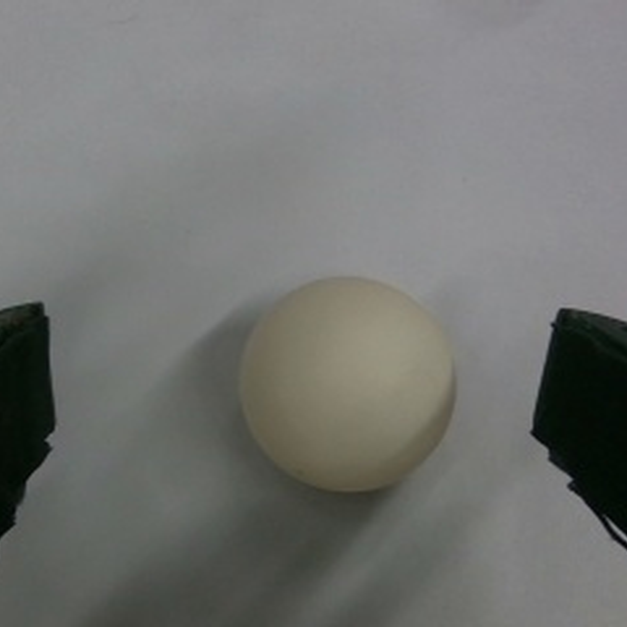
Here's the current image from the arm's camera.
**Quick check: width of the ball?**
3.8 cm.

